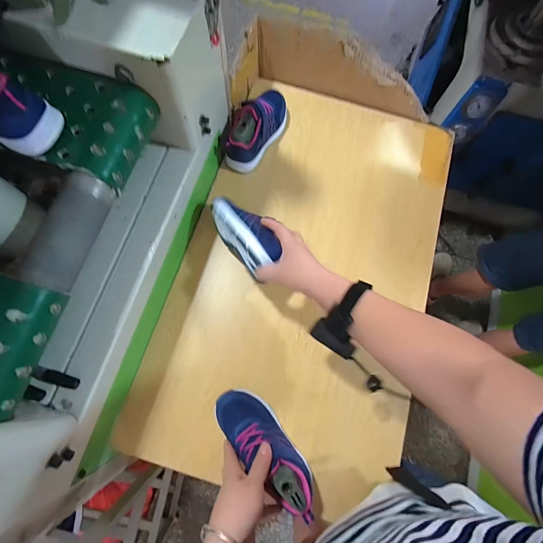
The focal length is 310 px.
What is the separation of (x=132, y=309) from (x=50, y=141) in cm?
23.7

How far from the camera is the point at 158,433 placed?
52.0 centimetres

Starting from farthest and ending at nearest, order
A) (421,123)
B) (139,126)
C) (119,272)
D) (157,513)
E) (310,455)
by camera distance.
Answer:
(157,513), (421,123), (310,455), (119,272), (139,126)

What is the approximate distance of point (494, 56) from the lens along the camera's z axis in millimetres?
849

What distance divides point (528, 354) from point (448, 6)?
1297mm

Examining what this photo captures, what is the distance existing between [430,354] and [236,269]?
36.8 centimetres

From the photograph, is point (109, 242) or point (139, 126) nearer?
point (139, 126)

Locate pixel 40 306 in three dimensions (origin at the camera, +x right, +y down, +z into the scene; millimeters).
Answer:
(-255, 38, 345)

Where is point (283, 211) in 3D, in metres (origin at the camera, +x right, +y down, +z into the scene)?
(0.024, -0.124, 0.645)

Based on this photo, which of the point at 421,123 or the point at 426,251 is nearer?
the point at 426,251

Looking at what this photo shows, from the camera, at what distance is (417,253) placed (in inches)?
24.59

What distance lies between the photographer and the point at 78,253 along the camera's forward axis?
14.89 inches

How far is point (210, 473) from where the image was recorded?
1.666ft

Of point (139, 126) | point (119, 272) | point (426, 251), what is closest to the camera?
point (139, 126)

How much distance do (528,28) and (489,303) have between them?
38.25 inches

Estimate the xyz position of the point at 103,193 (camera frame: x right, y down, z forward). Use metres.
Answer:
(-0.209, -0.097, 0.389)

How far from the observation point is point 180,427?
0.53 meters

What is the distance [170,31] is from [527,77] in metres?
1.05

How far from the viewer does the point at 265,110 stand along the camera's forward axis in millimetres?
622

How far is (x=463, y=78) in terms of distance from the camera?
0.96 meters

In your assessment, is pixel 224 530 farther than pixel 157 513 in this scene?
No

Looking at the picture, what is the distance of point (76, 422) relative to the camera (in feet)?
1.31

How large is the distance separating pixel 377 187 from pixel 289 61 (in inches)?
13.33
